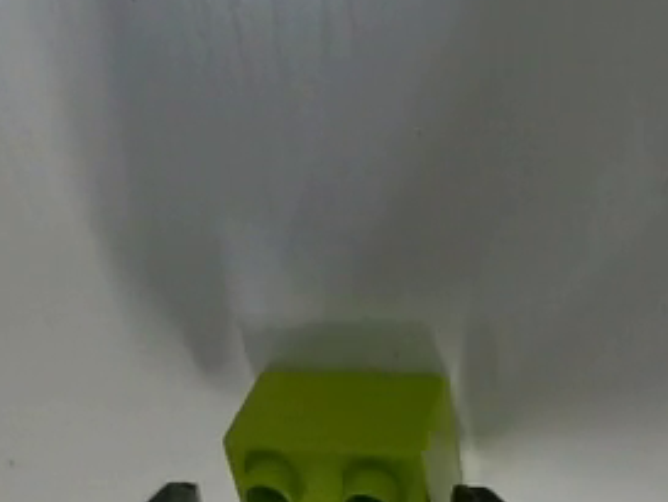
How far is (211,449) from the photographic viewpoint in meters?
0.174

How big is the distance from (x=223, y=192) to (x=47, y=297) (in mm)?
42

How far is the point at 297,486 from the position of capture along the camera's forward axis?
5.54 inches

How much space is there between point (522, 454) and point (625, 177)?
5.4 centimetres

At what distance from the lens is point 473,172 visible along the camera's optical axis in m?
0.125

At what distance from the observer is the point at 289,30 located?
0.120 m

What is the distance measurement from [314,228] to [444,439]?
0.038m

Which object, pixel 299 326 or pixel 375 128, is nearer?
pixel 375 128

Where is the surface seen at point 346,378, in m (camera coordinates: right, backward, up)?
(0.002, -0.151, -0.020)

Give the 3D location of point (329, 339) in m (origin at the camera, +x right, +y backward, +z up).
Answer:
(-0.001, -0.149, -0.014)

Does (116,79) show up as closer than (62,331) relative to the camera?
Yes

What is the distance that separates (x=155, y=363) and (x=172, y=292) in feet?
0.057

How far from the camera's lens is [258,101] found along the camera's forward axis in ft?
0.417

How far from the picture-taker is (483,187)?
125 millimetres

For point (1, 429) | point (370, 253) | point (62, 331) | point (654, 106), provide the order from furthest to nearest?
point (1, 429), point (62, 331), point (370, 253), point (654, 106)

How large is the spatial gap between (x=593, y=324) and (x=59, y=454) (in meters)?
0.109

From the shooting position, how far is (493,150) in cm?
12.2

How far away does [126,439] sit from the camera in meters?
0.178

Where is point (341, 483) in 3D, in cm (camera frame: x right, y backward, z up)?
(0.1, -13.8, -3.4)

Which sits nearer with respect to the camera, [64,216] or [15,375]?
[64,216]

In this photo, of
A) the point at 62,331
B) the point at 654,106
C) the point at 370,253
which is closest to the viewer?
the point at 654,106

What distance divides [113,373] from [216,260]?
0.120ft

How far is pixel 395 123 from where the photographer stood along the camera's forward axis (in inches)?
4.86
